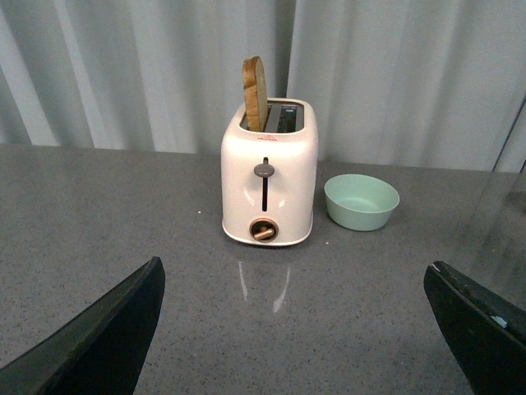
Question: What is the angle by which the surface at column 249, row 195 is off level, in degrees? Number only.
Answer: 89

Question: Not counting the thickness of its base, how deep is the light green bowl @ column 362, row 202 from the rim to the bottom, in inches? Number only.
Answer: 1.7

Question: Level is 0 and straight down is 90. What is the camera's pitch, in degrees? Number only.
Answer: 30

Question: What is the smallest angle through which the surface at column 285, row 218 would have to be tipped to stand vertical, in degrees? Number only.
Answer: 1

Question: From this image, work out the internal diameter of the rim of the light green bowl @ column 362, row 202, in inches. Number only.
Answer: 4.7

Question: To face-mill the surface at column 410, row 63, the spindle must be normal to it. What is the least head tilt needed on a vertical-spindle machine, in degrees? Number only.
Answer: 88

